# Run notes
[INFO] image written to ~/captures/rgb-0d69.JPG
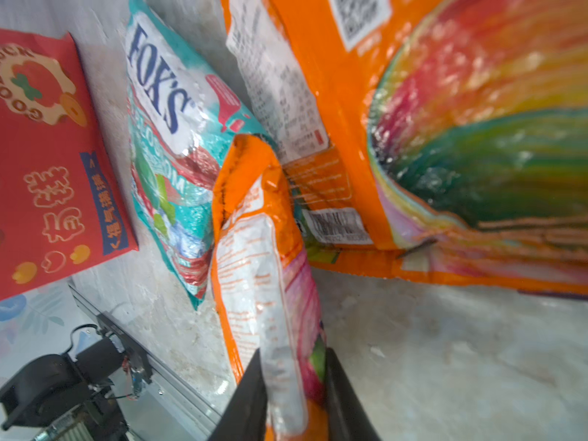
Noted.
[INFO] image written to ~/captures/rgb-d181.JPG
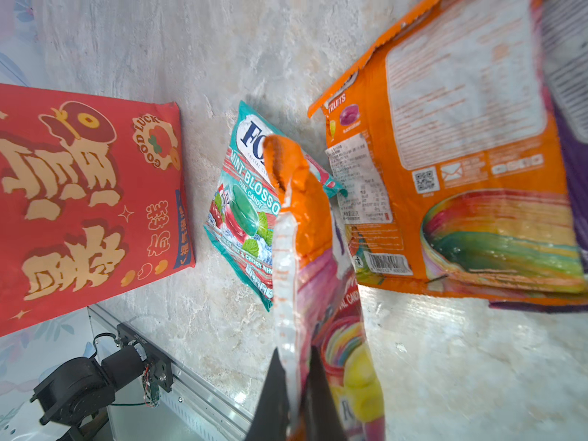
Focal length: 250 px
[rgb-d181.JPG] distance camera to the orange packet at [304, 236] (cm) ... 7.8
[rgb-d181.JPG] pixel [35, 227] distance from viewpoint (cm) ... 19.6
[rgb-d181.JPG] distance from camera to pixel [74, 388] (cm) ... 39.9
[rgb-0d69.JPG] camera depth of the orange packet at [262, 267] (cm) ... 7.8
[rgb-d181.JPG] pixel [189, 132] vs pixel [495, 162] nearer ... pixel [495, 162]
